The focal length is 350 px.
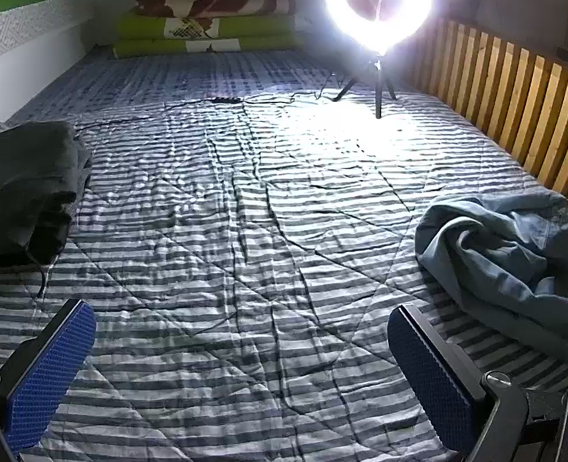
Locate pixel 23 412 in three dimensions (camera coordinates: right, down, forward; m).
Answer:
(-0.061, 0.047, 0.062)

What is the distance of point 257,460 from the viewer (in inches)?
11.64

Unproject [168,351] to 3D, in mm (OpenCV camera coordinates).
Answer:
(-131, 143, 387)

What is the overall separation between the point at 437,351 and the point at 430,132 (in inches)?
35.92

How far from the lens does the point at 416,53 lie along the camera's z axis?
116.7 centimetres

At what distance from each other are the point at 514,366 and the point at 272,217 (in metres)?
0.43

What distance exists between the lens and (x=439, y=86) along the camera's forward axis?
3.589 ft

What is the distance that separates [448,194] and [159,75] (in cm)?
109.6

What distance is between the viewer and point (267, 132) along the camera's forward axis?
0.82m

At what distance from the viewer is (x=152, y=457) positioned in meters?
0.29

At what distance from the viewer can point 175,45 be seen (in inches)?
56.03

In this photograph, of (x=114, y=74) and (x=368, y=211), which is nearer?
(x=368, y=211)

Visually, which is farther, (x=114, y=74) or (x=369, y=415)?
(x=114, y=74)

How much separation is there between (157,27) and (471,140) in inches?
54.19

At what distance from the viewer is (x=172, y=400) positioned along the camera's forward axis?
13.39 inches

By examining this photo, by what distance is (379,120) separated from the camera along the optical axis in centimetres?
90.6

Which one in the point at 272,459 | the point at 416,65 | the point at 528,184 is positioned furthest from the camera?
the point at 416,65

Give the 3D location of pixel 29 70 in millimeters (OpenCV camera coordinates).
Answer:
(-935, -583, 974)

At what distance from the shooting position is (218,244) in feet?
1.73

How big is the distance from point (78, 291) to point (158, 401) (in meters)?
0.21

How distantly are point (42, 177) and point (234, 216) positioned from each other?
309 millimetres

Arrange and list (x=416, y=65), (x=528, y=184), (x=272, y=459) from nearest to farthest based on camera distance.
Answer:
(x=272, y=459)
(x=528, y=184)
(x=416, y=65)

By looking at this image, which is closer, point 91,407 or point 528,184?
point 91,407
